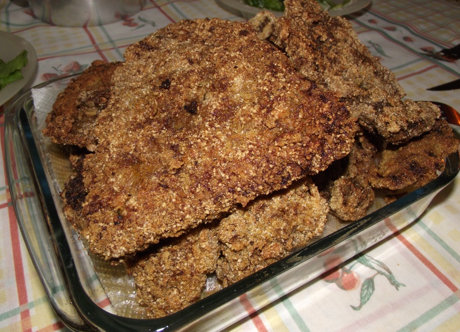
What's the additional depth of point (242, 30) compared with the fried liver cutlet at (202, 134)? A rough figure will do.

5 cm

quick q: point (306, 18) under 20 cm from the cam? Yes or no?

No

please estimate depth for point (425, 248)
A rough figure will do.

41 cm

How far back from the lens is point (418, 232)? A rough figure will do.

43 cm

